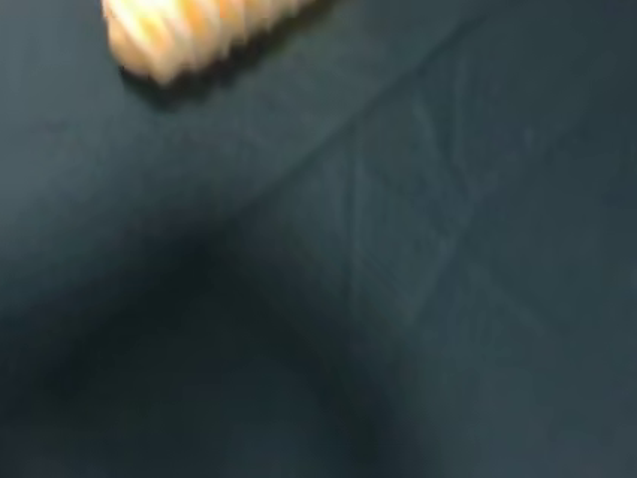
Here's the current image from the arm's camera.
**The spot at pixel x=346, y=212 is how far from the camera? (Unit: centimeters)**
Approximately 43.6 centimeters

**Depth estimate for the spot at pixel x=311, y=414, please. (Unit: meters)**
Approximately 0.388 meters

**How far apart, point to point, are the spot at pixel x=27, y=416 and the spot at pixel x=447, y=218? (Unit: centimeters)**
Approximately 21.3 centimeters

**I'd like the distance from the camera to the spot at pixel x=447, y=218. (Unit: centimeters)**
Approximately 43.7 centimeters

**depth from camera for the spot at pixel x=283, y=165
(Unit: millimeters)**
Approximately 450 millimeters

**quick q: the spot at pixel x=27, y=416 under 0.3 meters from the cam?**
No

